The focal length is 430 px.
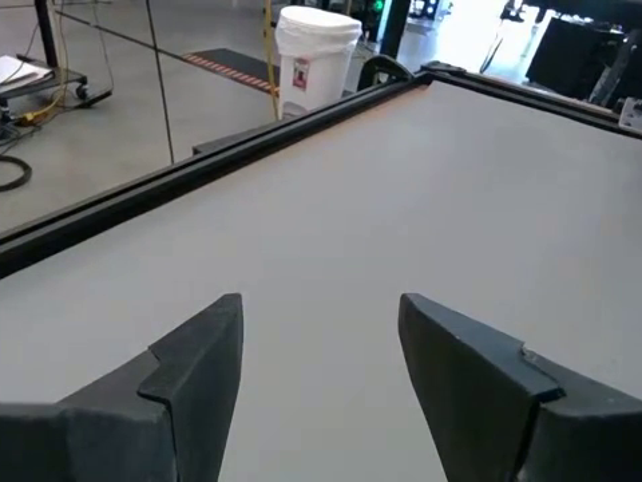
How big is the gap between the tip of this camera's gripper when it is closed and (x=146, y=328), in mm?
166

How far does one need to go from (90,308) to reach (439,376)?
0.729ft

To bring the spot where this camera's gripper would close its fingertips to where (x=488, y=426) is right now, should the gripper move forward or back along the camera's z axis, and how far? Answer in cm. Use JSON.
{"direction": "back", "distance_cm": 3.9}

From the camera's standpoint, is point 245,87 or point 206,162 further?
point 245,87

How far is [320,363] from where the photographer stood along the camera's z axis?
0.242m

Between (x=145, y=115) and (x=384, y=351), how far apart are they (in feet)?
8.650

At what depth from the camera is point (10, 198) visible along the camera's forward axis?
5.539 feet

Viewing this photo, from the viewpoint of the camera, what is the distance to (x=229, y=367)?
3.40 inches

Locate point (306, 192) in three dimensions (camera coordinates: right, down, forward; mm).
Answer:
(-13, -43, 390)

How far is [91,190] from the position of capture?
183.0cm

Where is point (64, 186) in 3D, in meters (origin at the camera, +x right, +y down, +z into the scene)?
(-1.136, -0.240, 1.824)

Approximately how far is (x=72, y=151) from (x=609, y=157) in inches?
87.18

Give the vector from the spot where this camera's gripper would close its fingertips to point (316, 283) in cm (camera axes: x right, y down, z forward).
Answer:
(-0.4, 0.8, 18.6)

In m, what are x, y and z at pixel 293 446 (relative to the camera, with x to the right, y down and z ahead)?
(-0.013, 0.096, 0.201)

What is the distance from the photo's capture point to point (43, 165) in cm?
191.9

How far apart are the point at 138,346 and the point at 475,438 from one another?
7.86 inches

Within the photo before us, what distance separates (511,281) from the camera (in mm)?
332

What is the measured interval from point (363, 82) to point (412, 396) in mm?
591

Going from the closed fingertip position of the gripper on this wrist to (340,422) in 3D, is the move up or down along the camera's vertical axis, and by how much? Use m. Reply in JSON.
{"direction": "down", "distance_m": 0.070}

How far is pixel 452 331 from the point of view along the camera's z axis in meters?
0.083

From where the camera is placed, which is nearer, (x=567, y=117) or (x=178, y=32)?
(x=567, y=117)

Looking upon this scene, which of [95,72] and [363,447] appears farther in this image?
[95,72]

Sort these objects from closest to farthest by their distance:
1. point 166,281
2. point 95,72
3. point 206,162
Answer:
1. point 166,281
2. point 206,162
3. point 95,72

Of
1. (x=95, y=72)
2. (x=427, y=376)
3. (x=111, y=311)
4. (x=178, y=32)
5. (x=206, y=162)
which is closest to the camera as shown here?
(x=427, y=376)

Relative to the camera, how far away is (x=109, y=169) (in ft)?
6.539

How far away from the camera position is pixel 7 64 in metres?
2.367

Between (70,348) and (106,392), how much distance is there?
0.195 metres
